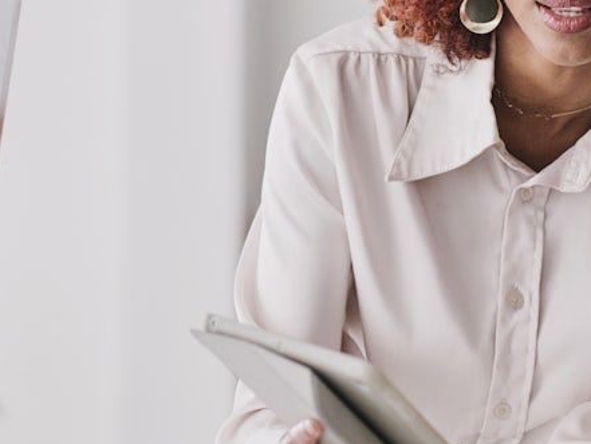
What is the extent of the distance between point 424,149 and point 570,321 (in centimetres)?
26

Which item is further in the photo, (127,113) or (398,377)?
(127,113)

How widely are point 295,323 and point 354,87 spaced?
285 mm

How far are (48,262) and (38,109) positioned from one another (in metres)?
0.37

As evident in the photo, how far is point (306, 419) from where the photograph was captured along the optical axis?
1.60 metres

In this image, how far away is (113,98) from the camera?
13.6 feet

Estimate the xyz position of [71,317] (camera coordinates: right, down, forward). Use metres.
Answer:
(-0.54, 0.23, 4.15)

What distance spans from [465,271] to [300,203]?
21 centimetres

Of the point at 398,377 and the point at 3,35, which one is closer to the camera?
the point at 3,35

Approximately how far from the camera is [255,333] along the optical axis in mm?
1300

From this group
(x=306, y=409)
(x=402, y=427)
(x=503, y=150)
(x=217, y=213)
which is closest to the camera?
(x=402, y=427)

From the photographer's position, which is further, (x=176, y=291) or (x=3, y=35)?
(x=176, y=291)

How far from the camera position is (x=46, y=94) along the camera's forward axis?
4.17 metres

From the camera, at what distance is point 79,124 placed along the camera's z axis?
416cm

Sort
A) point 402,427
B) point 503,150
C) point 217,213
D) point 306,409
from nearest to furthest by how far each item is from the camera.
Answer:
point 402,427 < point 306,409 < point 503,150 < point 217,213

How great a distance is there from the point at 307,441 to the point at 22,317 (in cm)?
261

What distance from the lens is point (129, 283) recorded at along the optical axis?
159 inches

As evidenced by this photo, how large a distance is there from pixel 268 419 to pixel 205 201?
2210 mm

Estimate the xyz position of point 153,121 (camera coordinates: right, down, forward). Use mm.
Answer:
(-334, -238, 4046)

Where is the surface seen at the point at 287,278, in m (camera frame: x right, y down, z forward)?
(-0.01, 0.06, 1.88)

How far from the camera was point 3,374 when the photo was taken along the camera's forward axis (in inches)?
163

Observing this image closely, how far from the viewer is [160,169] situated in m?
4.04

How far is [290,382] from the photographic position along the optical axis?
1.40 metres
